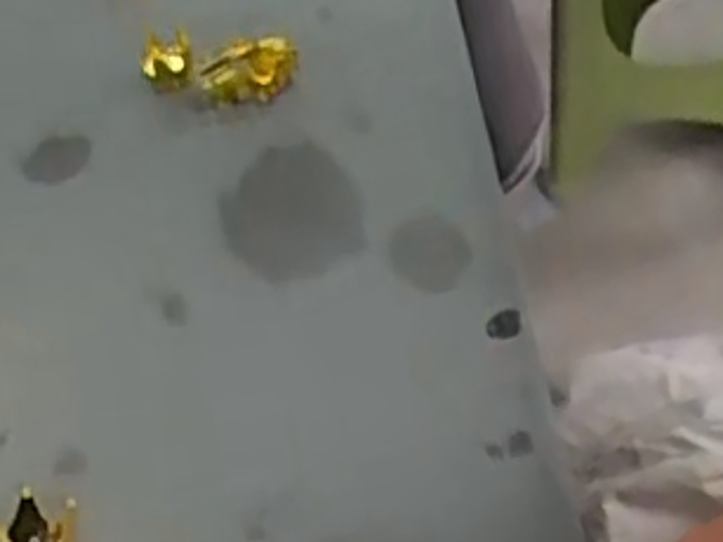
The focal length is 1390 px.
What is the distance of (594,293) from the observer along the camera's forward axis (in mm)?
1574

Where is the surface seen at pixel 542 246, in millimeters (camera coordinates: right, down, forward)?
(209, -28, 1602)

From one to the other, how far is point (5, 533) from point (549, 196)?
123.8cm

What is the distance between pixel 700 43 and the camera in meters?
1.88

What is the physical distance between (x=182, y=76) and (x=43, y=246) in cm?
11.3

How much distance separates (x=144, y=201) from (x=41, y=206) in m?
0.05

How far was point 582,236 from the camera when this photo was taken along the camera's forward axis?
1610 mm

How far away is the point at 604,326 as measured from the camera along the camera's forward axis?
157.6 centimetres

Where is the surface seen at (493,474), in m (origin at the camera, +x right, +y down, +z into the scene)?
(0.044, 0.068, 0.461)

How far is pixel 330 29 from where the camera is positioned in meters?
0.73

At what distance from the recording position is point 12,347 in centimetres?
56.9

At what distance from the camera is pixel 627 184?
5.392ft

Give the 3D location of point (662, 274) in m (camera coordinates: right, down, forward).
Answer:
(0.347, 0.004, 1.595)

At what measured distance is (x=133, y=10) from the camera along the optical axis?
0.80m

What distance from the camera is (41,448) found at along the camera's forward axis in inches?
19.97

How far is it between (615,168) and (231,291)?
116.7cm

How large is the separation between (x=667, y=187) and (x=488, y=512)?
1254mm

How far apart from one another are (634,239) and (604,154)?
0.12 metres
